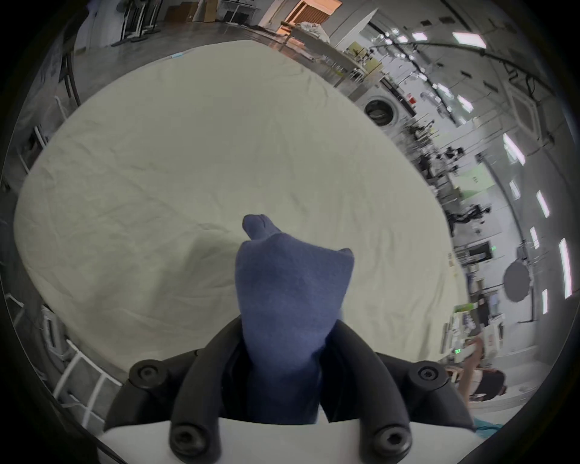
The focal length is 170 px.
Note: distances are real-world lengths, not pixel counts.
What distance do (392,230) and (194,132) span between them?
528mm

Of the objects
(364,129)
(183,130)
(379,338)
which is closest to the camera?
(183,130)

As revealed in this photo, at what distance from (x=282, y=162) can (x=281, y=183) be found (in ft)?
0.159

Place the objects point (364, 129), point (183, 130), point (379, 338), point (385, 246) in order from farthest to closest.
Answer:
point (364, 129), point (385, 246), point (379, 338), point (183, 130)

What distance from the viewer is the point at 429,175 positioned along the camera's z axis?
362.0cm

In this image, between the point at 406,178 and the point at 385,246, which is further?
the point at 406,178

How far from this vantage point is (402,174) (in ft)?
2.243

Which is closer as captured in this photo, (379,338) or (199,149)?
(199,149)

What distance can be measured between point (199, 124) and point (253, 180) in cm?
15.5

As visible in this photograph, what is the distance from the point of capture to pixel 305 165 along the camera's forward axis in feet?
1.066

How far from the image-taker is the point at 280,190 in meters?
0.271

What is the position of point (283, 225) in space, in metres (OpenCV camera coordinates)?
(-0.011, -0.010, 0.254)

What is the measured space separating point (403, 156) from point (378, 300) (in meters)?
0.971

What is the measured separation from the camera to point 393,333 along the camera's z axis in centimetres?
33.4

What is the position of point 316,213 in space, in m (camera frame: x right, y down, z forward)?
(0.046, -0.033, 0.298)

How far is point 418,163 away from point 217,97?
17.674 feet

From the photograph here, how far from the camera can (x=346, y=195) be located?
363 mm

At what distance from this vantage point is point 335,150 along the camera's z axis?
40.9 centimetres

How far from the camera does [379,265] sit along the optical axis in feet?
1.179

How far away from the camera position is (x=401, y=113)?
132.8 centimetres

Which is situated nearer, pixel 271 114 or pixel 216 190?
pixel 216 190

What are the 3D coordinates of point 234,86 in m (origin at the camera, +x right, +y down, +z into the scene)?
(-0.135, -0.354, 0.300)

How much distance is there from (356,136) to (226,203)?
1.767 ft
